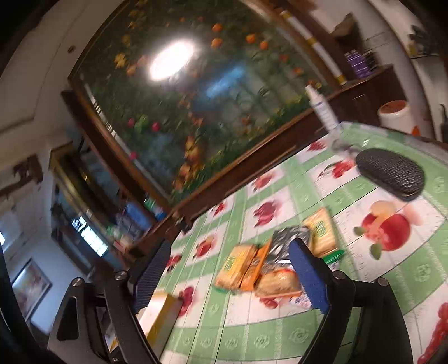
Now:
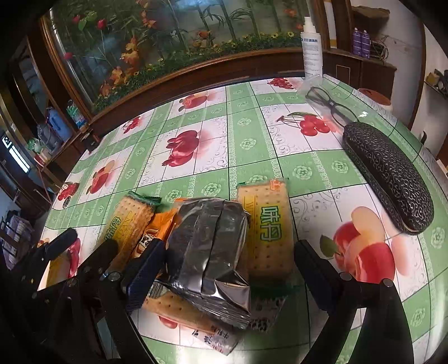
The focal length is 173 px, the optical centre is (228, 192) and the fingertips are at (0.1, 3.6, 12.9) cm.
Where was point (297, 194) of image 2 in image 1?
[336, 213]
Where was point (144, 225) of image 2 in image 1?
[252, 256]
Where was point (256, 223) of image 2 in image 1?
[313, 231]
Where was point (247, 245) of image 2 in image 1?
[310, 242]
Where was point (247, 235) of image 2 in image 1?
[310, 237]
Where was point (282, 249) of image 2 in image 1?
[329, 237]
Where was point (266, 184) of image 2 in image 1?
[316, 212]
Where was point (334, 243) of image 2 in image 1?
[362, 228]
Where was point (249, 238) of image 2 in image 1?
[311, 239]
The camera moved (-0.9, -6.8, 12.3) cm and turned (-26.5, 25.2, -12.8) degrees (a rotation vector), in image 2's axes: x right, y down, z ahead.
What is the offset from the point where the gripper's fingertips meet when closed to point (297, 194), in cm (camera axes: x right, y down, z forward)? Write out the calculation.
Match in image 1: (336, 213)
Lens distortion: too large to triangulate
Depth ≈ 16.5 cm
Right of the camera ≈ 7.0 cm
Down from the camera ≈ 0.1 cm
Offset = (right, down, depth) − fingertips = (7.0, 0.1, 16.5) − (0.1, 3.6, 12.9) = (6.9, -3.5, 3.6) cm
Is that point where the fingertips would close? no
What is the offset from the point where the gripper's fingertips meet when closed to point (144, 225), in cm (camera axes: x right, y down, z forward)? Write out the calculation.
Match in image 1: (252, 256)
Lens distortion: significant, but it mostly cancels in the depth
Corrected for the turn = (252, 256) rotated by (26.5, -25.2, 12.8) degrees = (168, 168)
Shift in y = 168 − 225 = -57 px
Pixels from centre = 168 − 192 = -24 px
Depth = (focal length × move down − pixels from centre × move ahead) / shift = (173 × (-6.8) − (-24) × 12.3) / (-57) = (-1176.4 − (-295.2)) / (-57) = -881.2 / (-57) = 15.5 cm
Right of the camera ≈ -8.4 cm
Down from the camera ≈ 3.3 cm
Offset = (right, down, depth) − fingertips = (-8.4, 3.3, 15.5) − (0.1, 3.6, 12.9) = (-8.5, -0.3, 2.6) cm
Is that point where the fingertips would close? no
